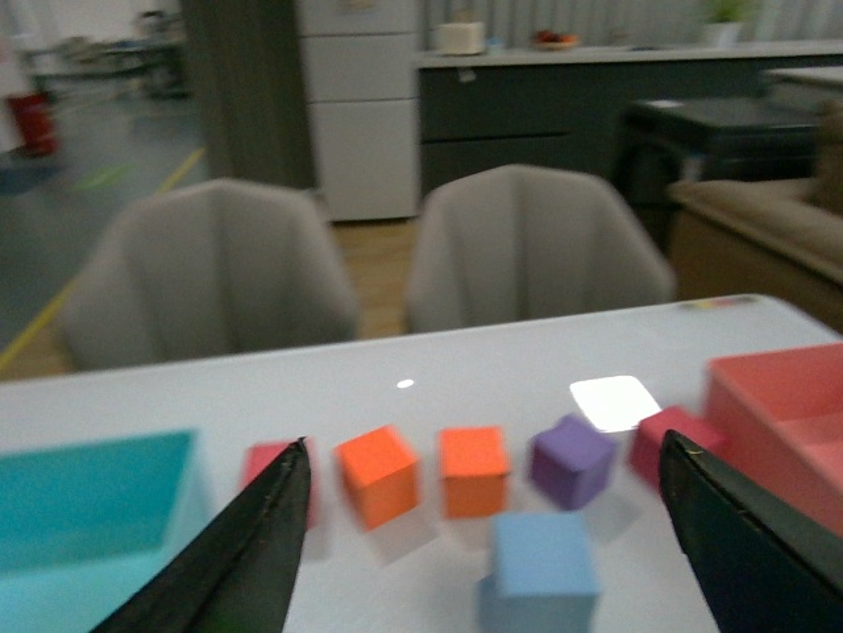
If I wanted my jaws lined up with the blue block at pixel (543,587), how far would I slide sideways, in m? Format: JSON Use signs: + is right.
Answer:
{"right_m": 0.069}
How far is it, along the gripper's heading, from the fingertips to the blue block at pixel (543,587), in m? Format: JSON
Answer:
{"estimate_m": 0.125}
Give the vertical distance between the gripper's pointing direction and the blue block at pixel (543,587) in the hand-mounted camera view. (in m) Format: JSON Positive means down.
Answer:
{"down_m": 0.239}
